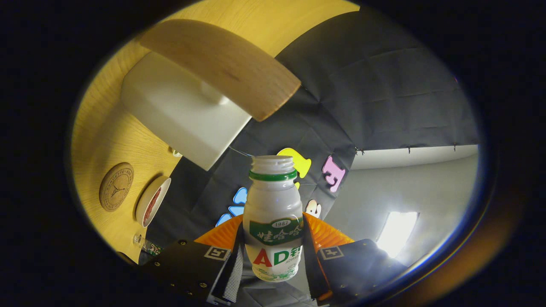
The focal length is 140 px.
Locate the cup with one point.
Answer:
[152,200]

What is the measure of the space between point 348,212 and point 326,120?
5.259 feet

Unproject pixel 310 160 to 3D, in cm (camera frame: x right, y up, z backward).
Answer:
(27.8, -1.2, -113.5)

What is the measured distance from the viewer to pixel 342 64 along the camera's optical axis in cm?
78.2

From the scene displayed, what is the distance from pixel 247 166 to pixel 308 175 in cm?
53.8

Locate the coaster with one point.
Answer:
(116, 186)

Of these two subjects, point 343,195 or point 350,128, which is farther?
point 343,195

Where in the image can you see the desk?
(106, 132)

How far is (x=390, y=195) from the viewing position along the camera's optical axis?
5.084 ft

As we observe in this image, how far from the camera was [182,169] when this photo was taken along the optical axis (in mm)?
604

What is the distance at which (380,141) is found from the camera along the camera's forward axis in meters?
1.407

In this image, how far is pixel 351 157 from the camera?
1.533 metres

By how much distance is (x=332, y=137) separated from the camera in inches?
52.53

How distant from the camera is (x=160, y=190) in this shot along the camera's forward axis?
0.307 meters

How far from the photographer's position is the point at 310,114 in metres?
1.174

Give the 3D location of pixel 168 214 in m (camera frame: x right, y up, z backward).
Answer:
(-0.594, -0.350, -0.537)

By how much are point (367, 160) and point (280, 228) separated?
2460 millimetres

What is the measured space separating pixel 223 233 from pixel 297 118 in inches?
43.23

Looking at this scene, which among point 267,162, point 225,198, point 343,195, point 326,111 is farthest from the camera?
point 343,195

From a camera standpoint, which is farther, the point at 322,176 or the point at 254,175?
the point at 322,176

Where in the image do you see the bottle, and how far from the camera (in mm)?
(273, 222), 99 mm
